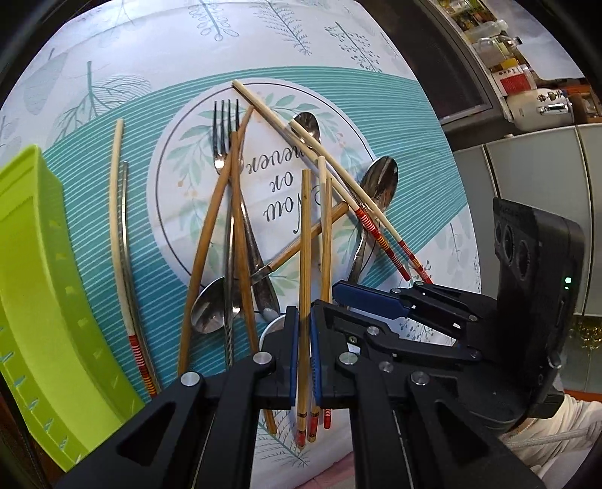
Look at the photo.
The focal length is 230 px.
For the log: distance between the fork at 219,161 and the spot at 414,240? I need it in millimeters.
207 mm
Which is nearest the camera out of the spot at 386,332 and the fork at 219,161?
The spot at 386,332
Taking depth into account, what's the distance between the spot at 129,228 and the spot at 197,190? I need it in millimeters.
52 mm
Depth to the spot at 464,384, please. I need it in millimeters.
72 mm
